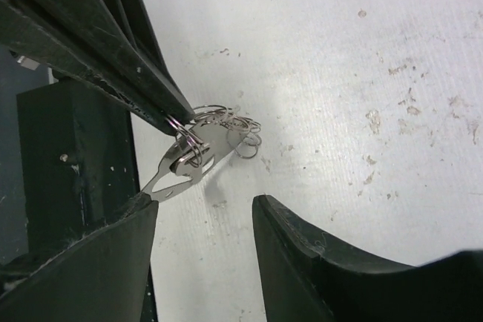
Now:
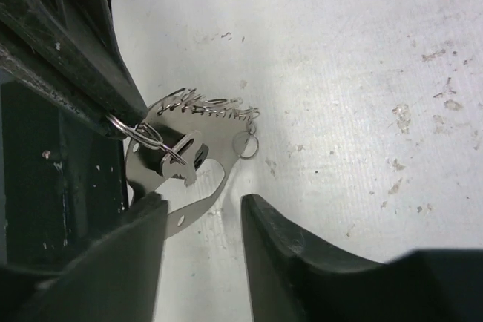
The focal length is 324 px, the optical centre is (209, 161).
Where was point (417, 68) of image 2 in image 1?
[385, 80]
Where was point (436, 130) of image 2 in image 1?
[401, 131]
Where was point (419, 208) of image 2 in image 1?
[388, 195]
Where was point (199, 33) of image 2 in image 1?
[200, 49]
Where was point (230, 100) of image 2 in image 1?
[228, 107]
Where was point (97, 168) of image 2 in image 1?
[111, 168]
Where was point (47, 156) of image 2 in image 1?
[64, 159]
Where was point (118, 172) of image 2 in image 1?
[130, 172]
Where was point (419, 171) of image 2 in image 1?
[388, 164]
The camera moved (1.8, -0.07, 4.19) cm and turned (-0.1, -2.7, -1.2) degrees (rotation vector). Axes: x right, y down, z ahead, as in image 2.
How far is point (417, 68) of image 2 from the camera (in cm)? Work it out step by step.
Same point in image 1: (385, 80)
Lens distortion: small
With the camera's turn undone = (385, 80) rotated by (0.1, 2.7, 1.2) degrees = (407, 81)
Shift in y = 81 - 68 = 13 px
Pixels from centre = 81 - 161 = -80 px
Depth = (focal length * move down - pixels from centre * move ahead) / shift = (324 * (-0.07) - (-80) * 4.19) / 13 = (-22.68 - (-335.2)) / 13 = 312.52 / 13 = 24.0 cm
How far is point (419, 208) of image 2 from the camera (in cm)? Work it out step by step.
Same point in image 1: (388, 195)
Lens distortion: small
With the camera's turn undone = (388, 195) rotated by (0.1, 2.7, 1.2) degrees = (408, 199)
Shift in x = 408 - 419 = -11 px
Pixels from centre = 408 - 209 = 199 px
Depth = (focal length * move right - pixels from centre * move ahead) / shift = (324 * 1.8 - 199 * 4.19) / (-11) = (583.2 - 833.81) / (-11) = -250.61 / (-11) = 22.8 cm
